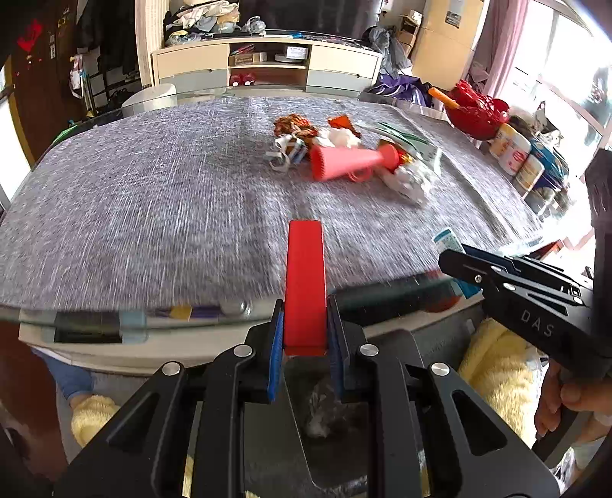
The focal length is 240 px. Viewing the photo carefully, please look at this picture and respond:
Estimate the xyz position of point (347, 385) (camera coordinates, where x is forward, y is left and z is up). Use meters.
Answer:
(0.064, -0.013, -0.043)

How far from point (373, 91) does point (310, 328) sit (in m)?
1.707

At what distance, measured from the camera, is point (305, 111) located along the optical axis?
1.159 feet

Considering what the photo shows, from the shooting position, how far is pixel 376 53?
1.127 meters

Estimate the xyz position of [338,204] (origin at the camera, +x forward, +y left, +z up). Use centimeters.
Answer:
(21.5, -2.9, 3.9)

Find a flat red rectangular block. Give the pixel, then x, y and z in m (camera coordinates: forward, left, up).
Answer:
(305, 284), at (0.116, 0.001, -0.019)

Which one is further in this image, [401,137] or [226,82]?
[226,82]

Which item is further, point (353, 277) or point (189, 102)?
point (189, 102)

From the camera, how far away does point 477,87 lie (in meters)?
1.218

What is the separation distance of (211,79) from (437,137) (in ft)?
4.539

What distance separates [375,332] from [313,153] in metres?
0.262

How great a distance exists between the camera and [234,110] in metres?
0.328

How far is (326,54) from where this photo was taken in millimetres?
1110

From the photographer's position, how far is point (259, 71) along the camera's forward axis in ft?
4.176

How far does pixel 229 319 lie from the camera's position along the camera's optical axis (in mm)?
145

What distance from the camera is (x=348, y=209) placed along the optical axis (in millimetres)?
214

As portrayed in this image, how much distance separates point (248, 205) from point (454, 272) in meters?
0.173

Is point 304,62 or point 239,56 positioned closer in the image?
point 239,56
